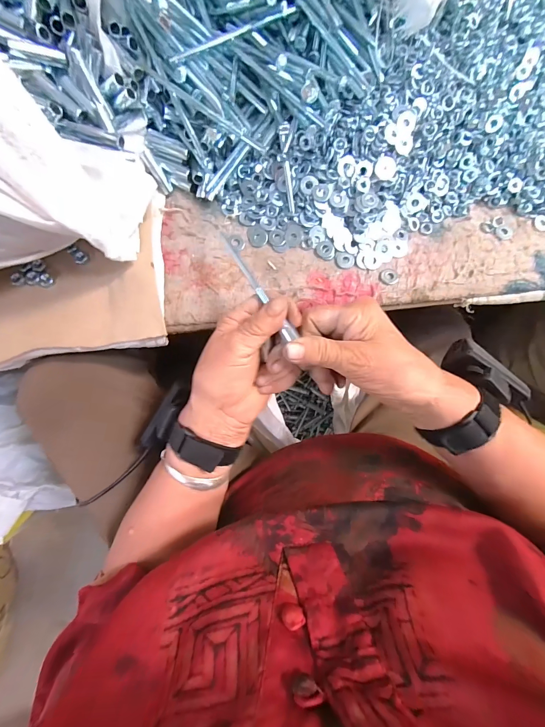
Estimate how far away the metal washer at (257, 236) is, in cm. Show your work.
Edge pixels: (257, 224), (257, 248)
Actual span ≈ 2.5 cm
Span in the image = 248 - 224 = 24 px
Focal length ≈ 320 px
Depth = focal length * actual span / span in the image = 320 * 2.5 / 24 = 33.3 cm
